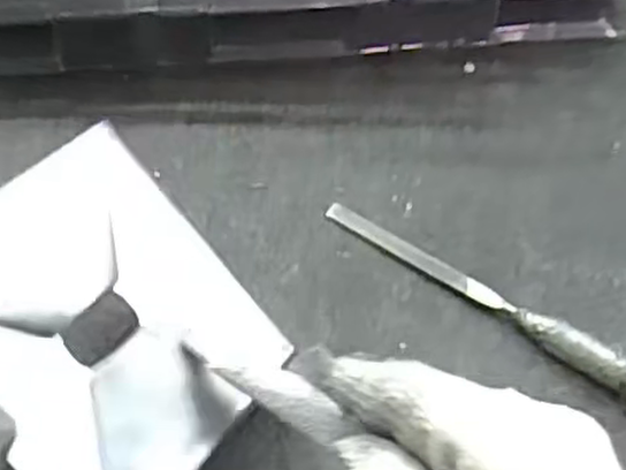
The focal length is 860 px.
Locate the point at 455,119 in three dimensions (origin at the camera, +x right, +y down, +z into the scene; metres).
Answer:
(0.077, -0.063, 0.481)

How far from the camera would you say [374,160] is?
461 millimetres

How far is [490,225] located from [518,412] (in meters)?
0.17

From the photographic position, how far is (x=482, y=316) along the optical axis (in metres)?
0.42

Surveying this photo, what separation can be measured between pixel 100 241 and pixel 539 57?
297 mm

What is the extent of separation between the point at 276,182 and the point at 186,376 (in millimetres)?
147

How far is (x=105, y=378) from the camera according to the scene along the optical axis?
0.31 meters

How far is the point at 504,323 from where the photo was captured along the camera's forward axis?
1.374 feet

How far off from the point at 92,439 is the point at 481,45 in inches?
13.02

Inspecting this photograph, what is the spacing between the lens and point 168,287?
34.0 centimetres

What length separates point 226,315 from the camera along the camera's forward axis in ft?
1.14

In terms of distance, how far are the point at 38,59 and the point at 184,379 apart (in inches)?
8.82

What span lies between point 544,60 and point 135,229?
28.3 cm

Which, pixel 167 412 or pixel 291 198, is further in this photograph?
pixel 291 198

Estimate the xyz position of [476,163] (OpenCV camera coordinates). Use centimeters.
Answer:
(8.5, -3.8, 46.5)

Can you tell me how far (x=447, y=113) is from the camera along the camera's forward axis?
48.2 centimetres

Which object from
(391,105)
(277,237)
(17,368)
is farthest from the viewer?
(391,105)

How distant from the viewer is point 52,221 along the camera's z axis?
1.057ft

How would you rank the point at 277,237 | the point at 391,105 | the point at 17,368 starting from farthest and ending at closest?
the point at 391,105 → the point at 277,237 → the point at 17,368

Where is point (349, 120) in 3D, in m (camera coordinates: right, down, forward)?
(0.019, -0.062, 0.473)

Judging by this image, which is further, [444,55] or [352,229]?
[444,55]

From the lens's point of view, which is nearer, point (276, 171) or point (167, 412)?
point (167, 412)

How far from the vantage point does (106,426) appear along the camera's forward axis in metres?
0.30
